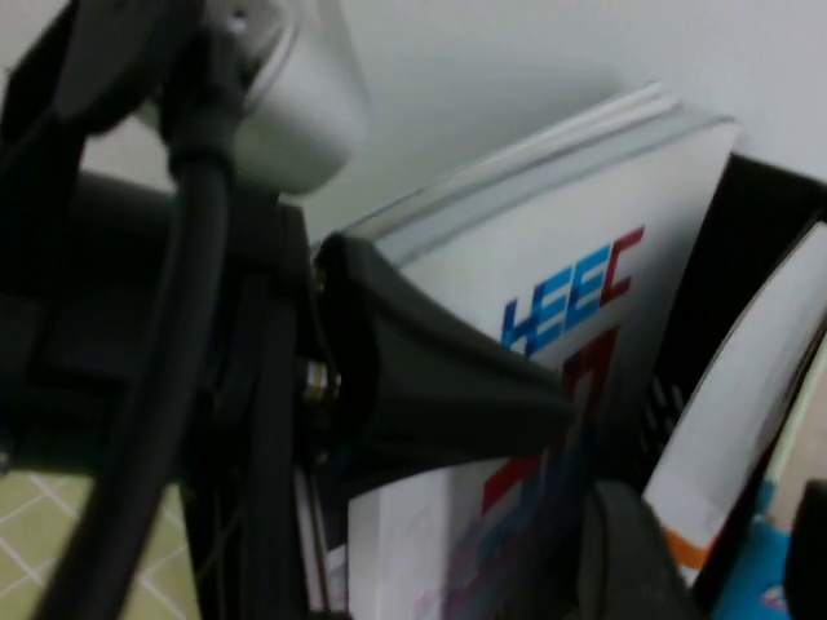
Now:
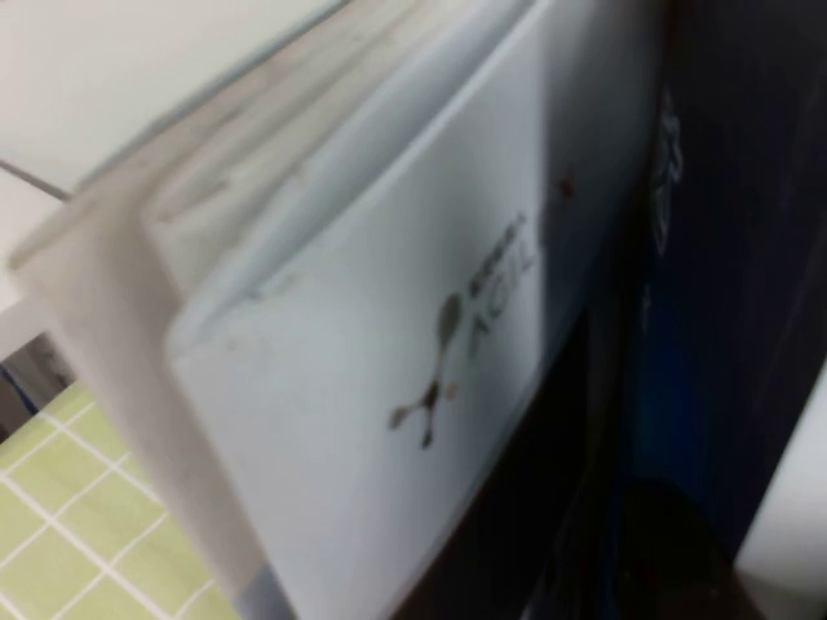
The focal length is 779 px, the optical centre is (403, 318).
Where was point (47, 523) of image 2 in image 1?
[44, 494]
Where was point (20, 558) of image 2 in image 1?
[19, 517]
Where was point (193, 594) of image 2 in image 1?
[159, 562]
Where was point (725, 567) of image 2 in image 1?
on the gripper
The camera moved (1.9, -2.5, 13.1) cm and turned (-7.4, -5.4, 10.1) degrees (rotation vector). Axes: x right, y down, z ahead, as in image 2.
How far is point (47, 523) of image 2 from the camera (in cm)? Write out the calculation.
Same point in image 1: (44, 494)
Lens distortion: small
Corrected for the turn = (44, 494) rotated by (7.4, 5.4, -10.1) degrees = (162, 437)
Parallax in x = 162 − 47 = 115 px
Pixels from centre = 162 − 403 = -241 px
Depth = (focal length × move right − pixels from centre × move ahead) ÷ parallax = (779 × 1.9 − (-241) × 13.1) ÷ 115 = (1480.1 − (-3157.1)) ÷ 115 = 4637.2 ÷ 115 = 40.3 cm
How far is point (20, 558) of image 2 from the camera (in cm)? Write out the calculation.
Same point in image 1: (19, 517)
Lens distortion: small
Corrected for the turn = (19, 517) rotated by (7.4, 5.4, -10.1) degrees = (144, 461)
Parallax in x = 144 − 20 = 124 px
Pixels from centre = 144 − 403 = -259 px
Depth = (focal length × move right − pixels from centre × move ahead) ÷ parallax = (779 × 1.9 − (-259) × 13.1) ÷ 124 = (1480.1 − (-3392.9)) ÷ 124 = 4873 ÷ 124 = 39.3 cm
